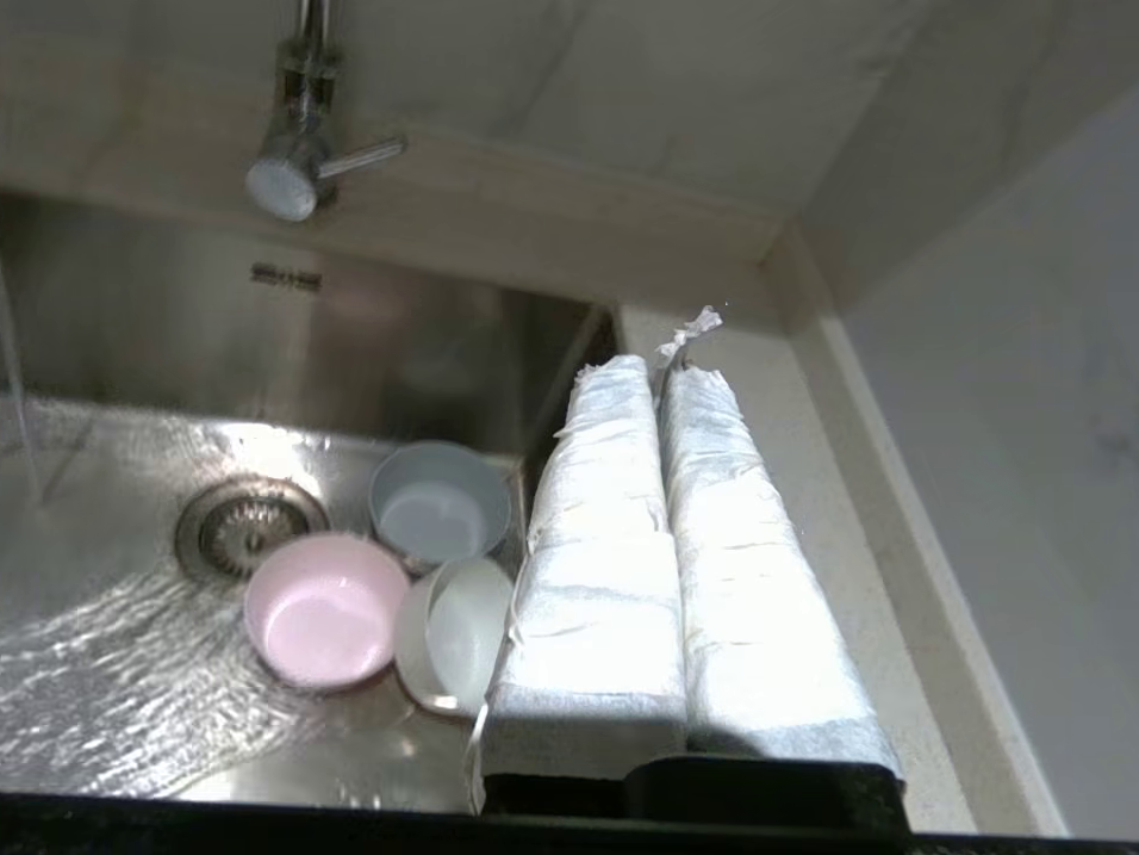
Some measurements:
(1) The pink bowl at pixel column 327, row 592: how wide? No need to be exact. Spell it out.
Solution: Twelve centimetres
(2) Tell me the distance between the camera and the pink bowl at pixel column 327, row 592. No need to be exact. Spell it out.
Solution: Sixty-two centimetres
